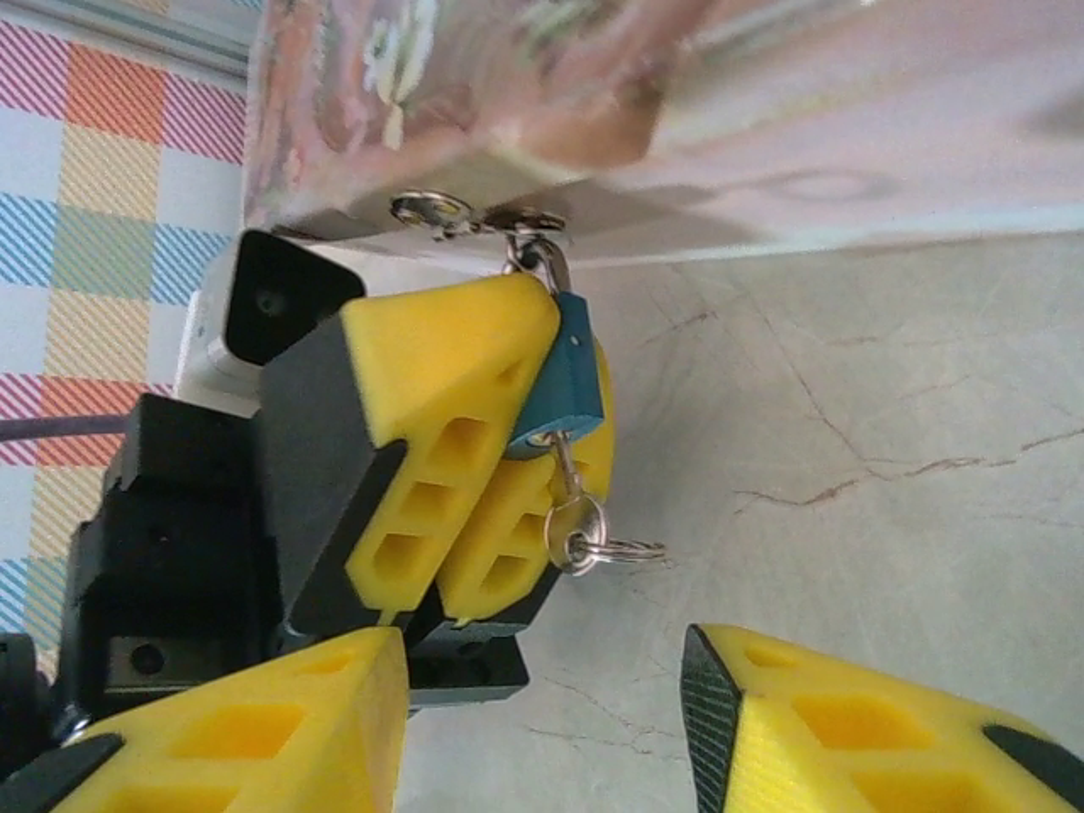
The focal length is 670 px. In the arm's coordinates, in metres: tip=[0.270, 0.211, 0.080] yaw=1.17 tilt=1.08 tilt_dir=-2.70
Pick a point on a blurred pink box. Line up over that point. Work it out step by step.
Blurred pink box: at (508, 85)
Going straight down, the gripper lands at: (835, 614)
Gap right in the image: about 0.014 m, after correcting for the viewing angle (in raw pixels, the point is left of the landing spot)
Gap up in the image: about 0.074 m
Image right, in the arm's axes = (cos(yaw), sin(yaw)) = (cos(1.17), sin(1.17)) = (0.390, 0.921)
Image up, in the arm's axes = (-sin(yaw), cos(yaw)) = (-0.921, 0.390)
Move = gap right * image right + gap up * image up = 0.014 * (0.390, 0.921) + 0.074 * (-0.921, 0.390) = (-0.063, 0.042) m
Goal = tip + move = (0.270, 0.211) + (-0.063, 0.042) = (0.207, 0.253) m
Distance to move = sqrt((-0.063)^2 + 0.042^2) = 0.076 m
Lined up to begin with (within 0.02 m)? 0.076 >= 0.02, so no
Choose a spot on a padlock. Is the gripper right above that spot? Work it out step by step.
Padlock: at (563, 381)
Going straight down, the gripper lands at: (835, 614)
Gap right in the image: about -0.010 m
Gap up in the image: about 0.042 m
Image right, in the arm's axes = (cos(yaw), sin(yaw)) = (cos(1.17), sin(1.17)) = (0.390, 0.921)
Image up, in the arm's axes = (-sin(yaw), cos(yaw)) = (-0.921, 0.390)
Move = gap right * image right + gap up * image up = -0.010 * (0.390, 0.921) + 0.042 * (-0.921, 0.390) = (-0.043, 0.007) m
Goal = tip + move = (0.270, 0.211) + (-0.043, 0.007) = (0.227, 0.218) m
Distance to move = sqrt((-0.043)^2 + 0.007^2) = 0.044 m
Lined up (within 0.02 m)? 0.044 >= 0.02, so no
